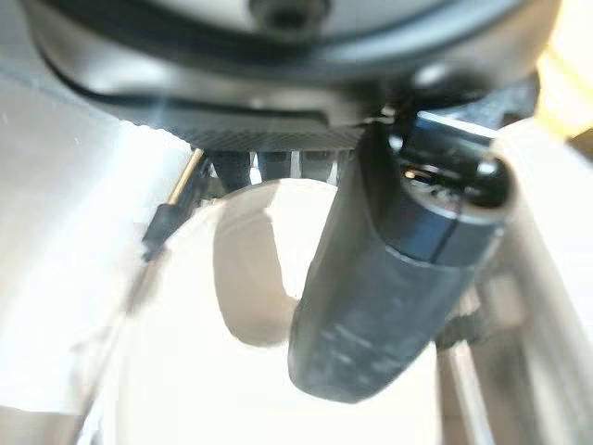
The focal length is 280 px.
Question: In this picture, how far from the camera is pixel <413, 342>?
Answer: around 6.5 cm

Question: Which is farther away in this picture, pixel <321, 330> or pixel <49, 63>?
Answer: pixel <321, 330>

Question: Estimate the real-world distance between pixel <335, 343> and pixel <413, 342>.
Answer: around 1.9 cm

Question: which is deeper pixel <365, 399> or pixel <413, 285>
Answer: pixel <365, 399>

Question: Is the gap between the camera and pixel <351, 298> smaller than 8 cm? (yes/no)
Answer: yes

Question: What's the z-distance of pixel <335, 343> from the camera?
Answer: around 7.1 cm

